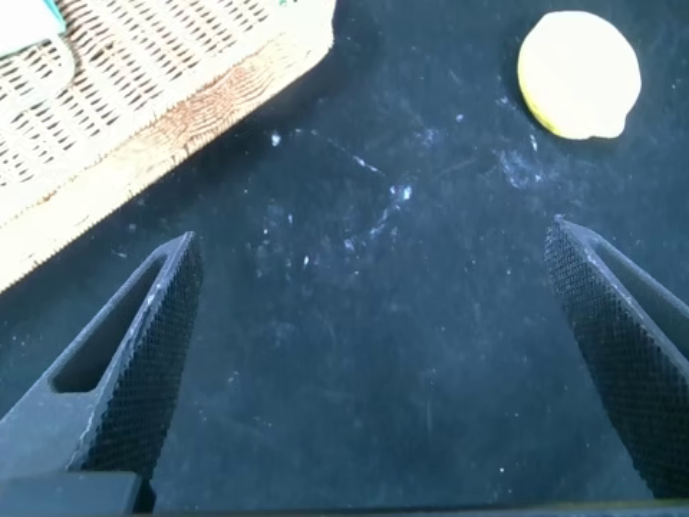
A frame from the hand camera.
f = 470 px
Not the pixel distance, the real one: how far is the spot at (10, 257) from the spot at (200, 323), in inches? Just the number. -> 4.0
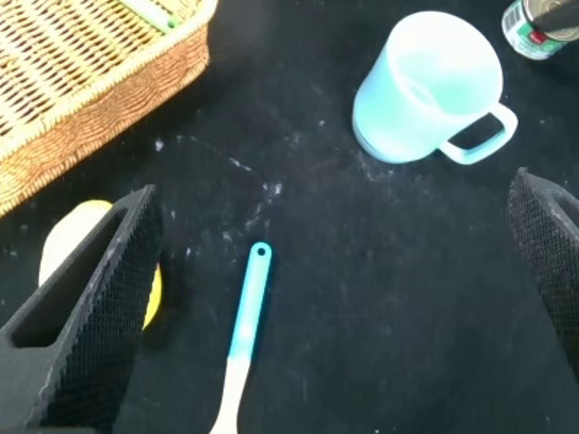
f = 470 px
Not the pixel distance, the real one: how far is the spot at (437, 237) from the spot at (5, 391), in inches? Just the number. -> 13.2
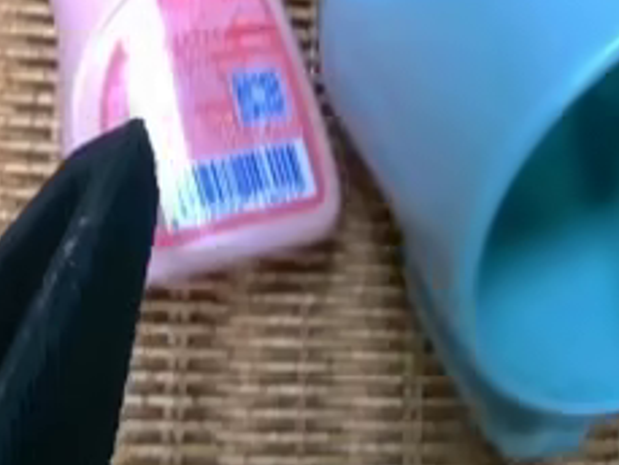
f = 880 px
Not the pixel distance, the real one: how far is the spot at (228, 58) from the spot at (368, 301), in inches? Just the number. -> 2.8
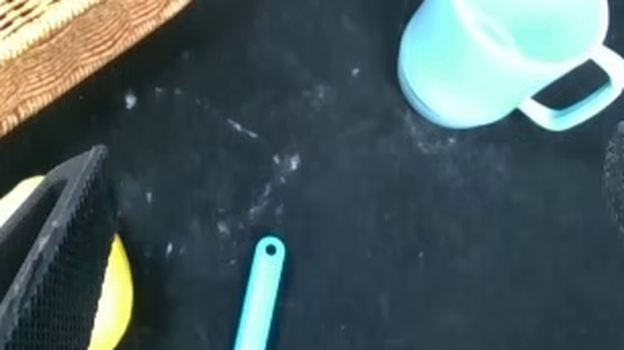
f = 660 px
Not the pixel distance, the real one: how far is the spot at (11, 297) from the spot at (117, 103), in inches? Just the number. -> 10.6
